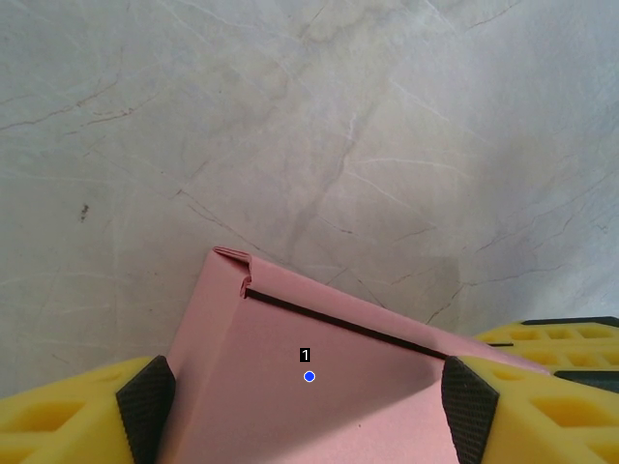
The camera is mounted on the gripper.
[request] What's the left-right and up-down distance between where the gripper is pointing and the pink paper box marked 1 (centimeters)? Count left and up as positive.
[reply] [+0.0, +0.8]
